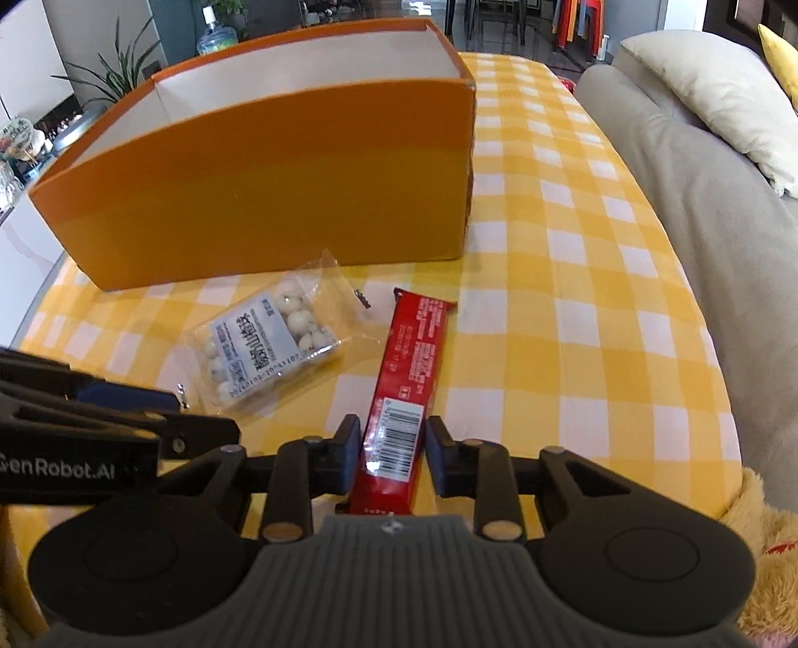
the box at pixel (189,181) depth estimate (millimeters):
167
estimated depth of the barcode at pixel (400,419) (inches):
5.6
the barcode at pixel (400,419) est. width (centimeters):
1.5
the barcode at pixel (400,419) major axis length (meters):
0.030
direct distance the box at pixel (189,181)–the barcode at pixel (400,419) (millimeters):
163
